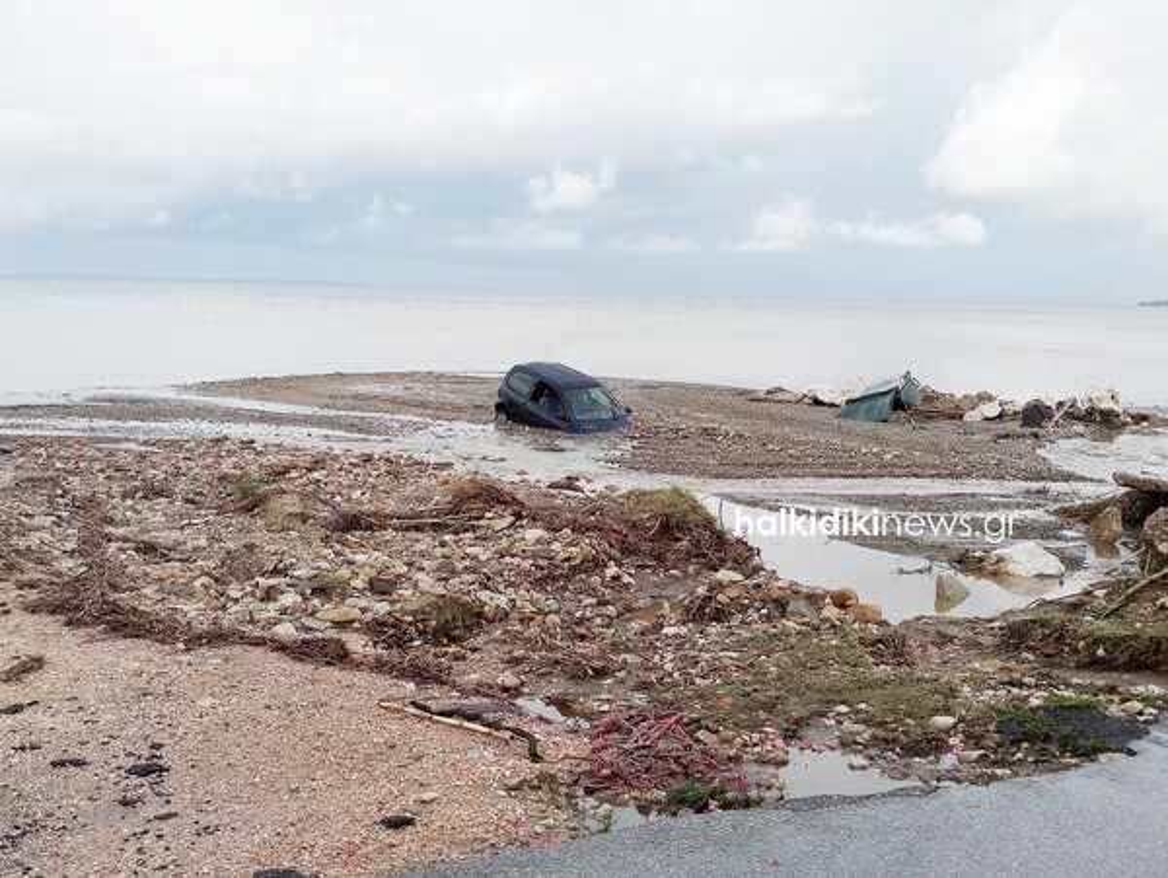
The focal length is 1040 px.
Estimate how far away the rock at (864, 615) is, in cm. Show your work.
Endpoints: (845, 610), (883, 617)
Physical size ~ 39.8 cm
Size in the image = sqrt((883 - 845)**2 + (617 - 610)**2) = 39 px
Depth = focal length * physical size / size in the image = 1040 * 39.8 / 39 = 1061.3 cm
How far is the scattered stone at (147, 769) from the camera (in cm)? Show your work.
Endpoints: (126, 773), (167, 767)
Physical size ~ 25.1 cm
Size in the image = sqrt((167 - 126)**2 + (773 - 767)**2) = 41 px
Depth = focal length * physical size / size in the image = 1040 * 25.1 / 41 = 636.7 cm
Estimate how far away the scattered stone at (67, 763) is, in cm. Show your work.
Endpoints: (49, 763), (89, 762)
Physical size ~ 24.3 cm
Size in the image = sqrt((89 - 49)**2 + (763 - 762)**2) = 40 px
Depth = focal length * physical size / size in the image = 1040 * 24.3 / 40 = 631.8 cm
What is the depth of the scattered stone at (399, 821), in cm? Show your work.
Endpoints: (378, 823), (415, 821)
Physical size ~ 20.8 cm
Size in the image = sqrt((415 - 378)**2 + (823 - 821)**2) = 37 px
Depth = focal length * physical size / size in the image = 1040 * 20.8 / 37 = 584.6 cm
